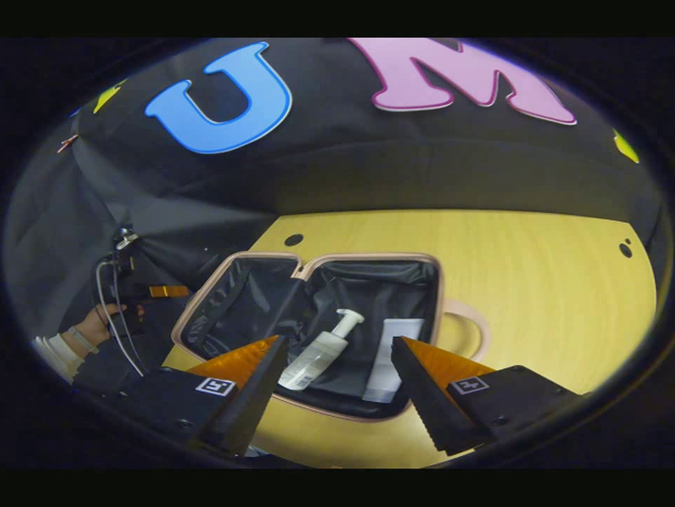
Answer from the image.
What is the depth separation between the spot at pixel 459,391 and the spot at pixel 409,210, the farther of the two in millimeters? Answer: 437
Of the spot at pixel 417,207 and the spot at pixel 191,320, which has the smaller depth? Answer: spot at pixel 191,320
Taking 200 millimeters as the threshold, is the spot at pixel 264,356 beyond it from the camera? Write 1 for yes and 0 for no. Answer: 0
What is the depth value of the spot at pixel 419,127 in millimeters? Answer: 270
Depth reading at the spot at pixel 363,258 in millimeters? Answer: 353
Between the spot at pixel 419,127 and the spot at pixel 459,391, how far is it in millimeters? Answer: 385
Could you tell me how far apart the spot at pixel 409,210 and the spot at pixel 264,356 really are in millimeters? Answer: 485
